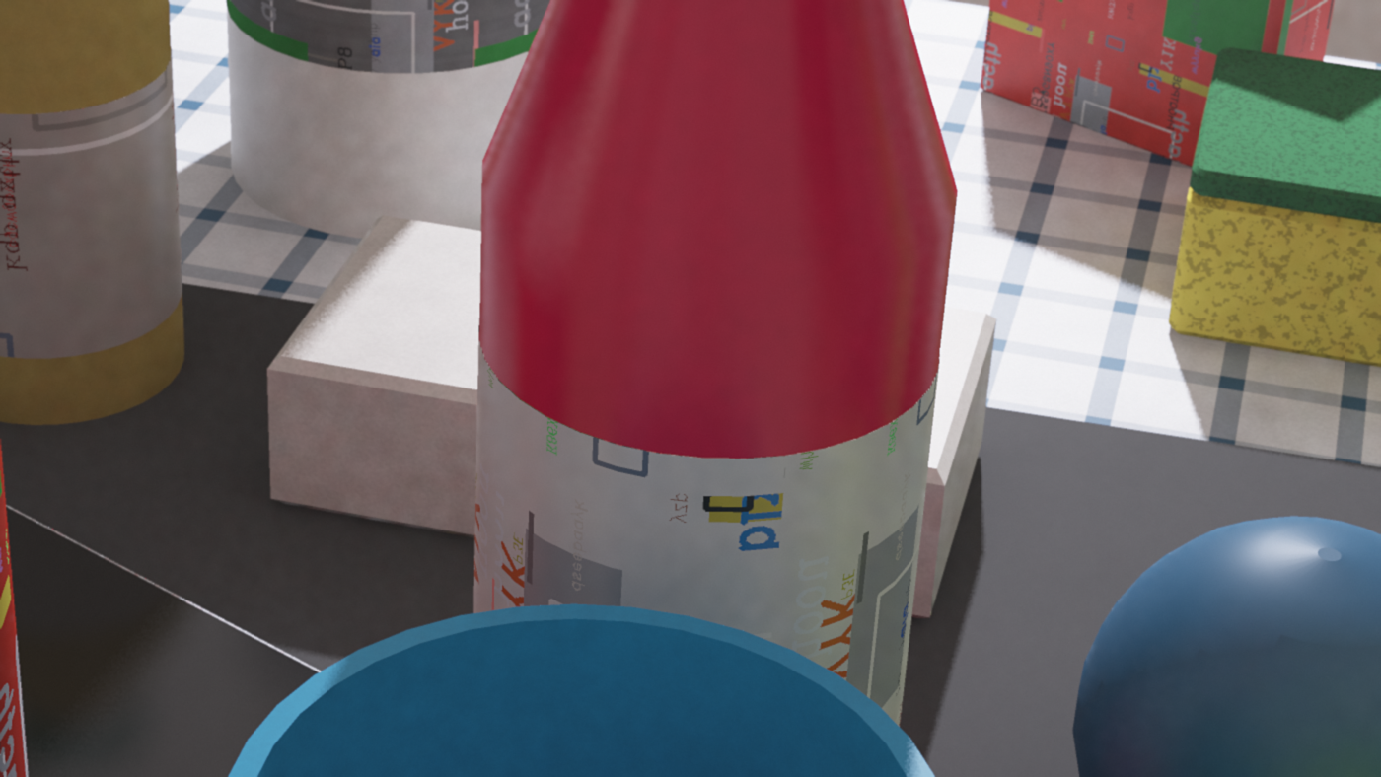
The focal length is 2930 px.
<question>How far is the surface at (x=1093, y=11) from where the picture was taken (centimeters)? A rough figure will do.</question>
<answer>69 cm.</answer>
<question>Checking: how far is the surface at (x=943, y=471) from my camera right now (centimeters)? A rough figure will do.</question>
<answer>51 cm.</answer>
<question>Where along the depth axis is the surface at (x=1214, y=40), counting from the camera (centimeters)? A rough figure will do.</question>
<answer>67 cm.</answer>
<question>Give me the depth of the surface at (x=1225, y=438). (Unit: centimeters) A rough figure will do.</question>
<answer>59 cm.</answer>
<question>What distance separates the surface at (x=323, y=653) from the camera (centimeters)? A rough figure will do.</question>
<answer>51 cm.</answer>
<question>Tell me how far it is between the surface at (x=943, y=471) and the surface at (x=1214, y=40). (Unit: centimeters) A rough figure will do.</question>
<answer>20 cm.</answer>
